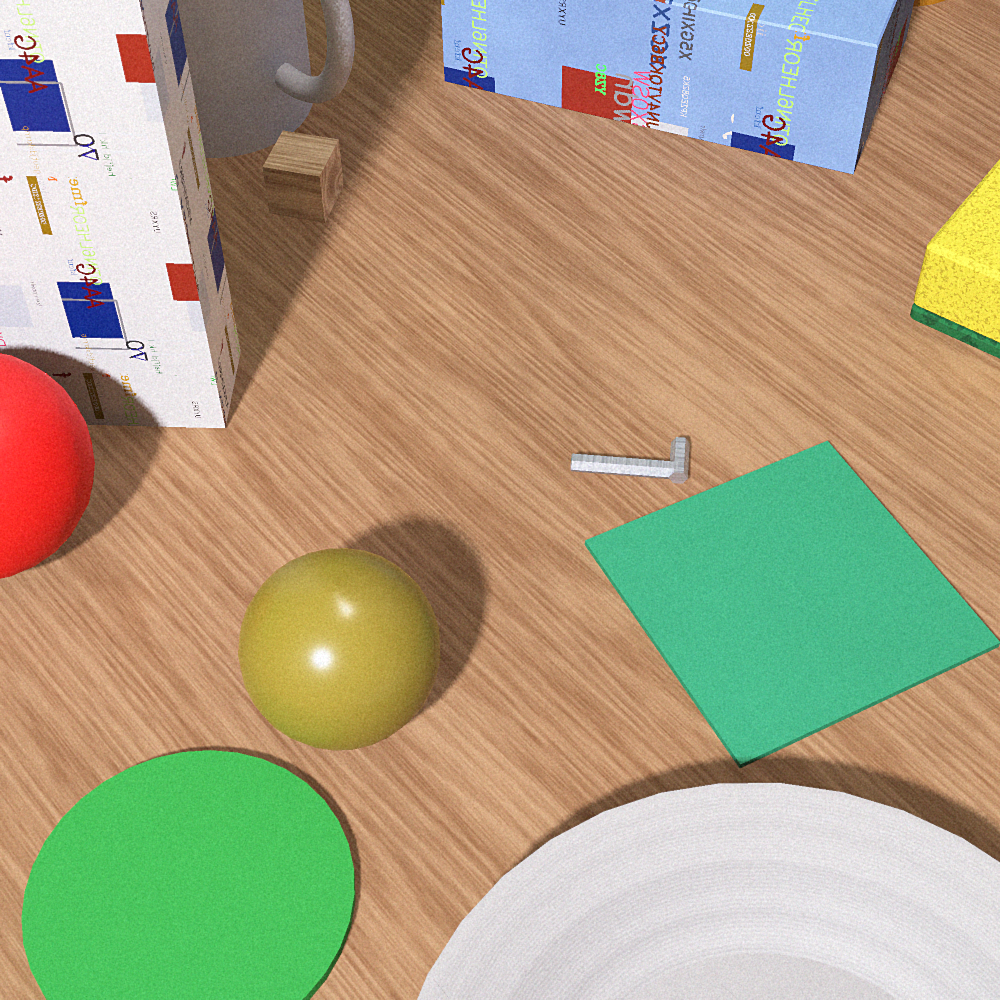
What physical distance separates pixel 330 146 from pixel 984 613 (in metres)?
0.293

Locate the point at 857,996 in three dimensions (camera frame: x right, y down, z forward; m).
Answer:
(0.092, 0.128, 0.431)

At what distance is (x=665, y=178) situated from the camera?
25.47 inches

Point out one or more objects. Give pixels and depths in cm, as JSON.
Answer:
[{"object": "coaster", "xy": [191, 886], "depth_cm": 45.2}, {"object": "tile", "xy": [788, 601], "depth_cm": 51.4}]

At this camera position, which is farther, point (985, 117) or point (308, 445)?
point (985, 117)

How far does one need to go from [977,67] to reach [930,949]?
0.401 m

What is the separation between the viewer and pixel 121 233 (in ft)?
1.639

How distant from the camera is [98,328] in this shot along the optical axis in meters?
0.531

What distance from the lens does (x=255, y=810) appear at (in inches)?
18.39

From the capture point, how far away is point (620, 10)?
0.630 m

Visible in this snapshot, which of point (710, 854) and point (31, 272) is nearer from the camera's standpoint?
point (710, 854)

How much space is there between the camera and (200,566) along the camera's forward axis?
528mm

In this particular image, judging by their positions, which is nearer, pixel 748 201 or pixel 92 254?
pixel 92 254

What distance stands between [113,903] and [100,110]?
217mm

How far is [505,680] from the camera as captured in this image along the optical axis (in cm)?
49.9

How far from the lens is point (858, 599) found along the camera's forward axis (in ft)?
1.686

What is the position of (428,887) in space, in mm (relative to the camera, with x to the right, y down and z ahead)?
(-19, 105, 456)

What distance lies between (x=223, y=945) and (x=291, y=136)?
1.039ft
